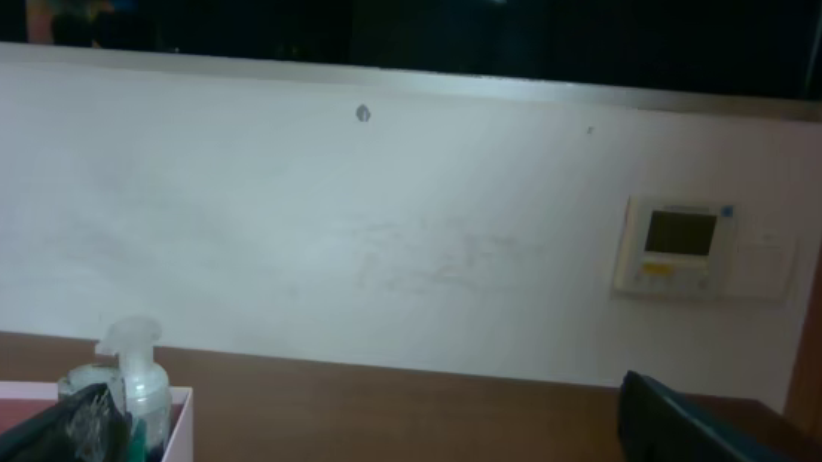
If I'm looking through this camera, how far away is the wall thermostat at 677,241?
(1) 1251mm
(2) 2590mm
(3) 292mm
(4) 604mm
4
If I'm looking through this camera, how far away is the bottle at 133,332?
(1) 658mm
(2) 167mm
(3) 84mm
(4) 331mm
4
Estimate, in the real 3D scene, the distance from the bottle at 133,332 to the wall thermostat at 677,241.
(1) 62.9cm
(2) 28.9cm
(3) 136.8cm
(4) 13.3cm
1
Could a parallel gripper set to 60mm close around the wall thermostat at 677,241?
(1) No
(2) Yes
1
